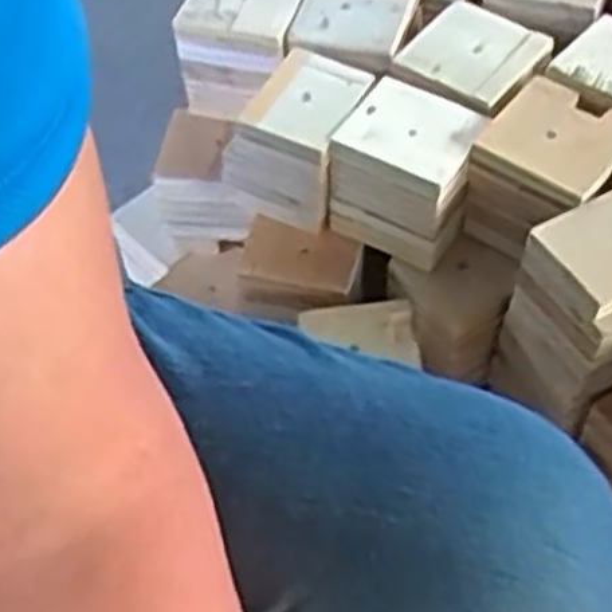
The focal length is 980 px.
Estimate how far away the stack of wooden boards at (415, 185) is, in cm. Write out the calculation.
Edges: (430, 91), (368, 246)
True span ≈ 12.8 cm
Span in pixels = √((430 - 368)² + (246 - 91)²) = 167 px
Depth = focal length × true span / span in pixels = 980 × 12.8 / 167 = 75.1 cm
